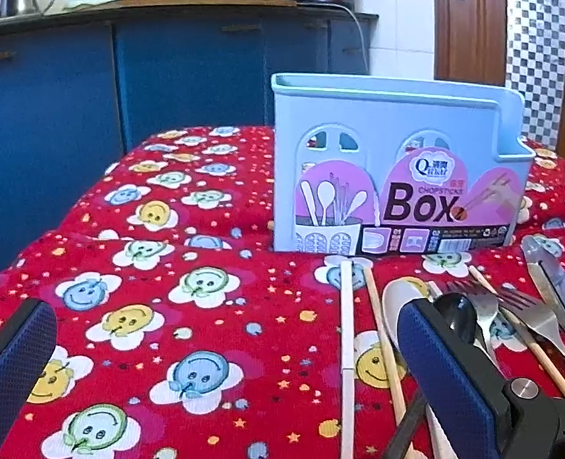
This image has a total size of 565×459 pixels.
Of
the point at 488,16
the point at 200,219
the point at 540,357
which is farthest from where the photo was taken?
the point at 488,16

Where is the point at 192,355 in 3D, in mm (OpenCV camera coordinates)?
(-42, 62, 189)

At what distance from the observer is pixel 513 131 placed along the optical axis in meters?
0.275

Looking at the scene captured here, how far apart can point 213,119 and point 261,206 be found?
0.671 metres

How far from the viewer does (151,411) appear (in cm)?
15.6

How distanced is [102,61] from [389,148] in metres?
0.628

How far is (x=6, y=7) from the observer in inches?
29.68

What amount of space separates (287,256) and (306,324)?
6.5 centimetres

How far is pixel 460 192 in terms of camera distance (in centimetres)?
25.1

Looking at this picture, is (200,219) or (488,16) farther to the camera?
(488,16)

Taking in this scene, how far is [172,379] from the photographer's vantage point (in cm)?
17.4

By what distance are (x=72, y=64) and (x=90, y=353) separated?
610 millimetres

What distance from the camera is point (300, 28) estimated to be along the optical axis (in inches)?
44.65

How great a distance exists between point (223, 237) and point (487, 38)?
1481 mm

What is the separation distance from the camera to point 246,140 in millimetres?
501

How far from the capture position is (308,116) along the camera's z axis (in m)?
0.231

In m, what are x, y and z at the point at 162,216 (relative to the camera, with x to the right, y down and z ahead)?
(-0.098, -0.010, 0.323)

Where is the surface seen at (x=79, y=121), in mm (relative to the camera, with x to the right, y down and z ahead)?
(-366, -191, 653)

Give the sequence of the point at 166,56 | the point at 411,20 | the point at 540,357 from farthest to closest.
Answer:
1. the point at 411,20
2. the point at 166,56
3. the point at 540,357

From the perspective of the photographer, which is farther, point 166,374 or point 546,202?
point 546,202

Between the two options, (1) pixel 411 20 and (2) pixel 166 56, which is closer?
(2) pixel 166 56

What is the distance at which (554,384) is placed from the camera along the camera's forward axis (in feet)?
0.512

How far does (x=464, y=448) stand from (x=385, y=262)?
0.191 metres
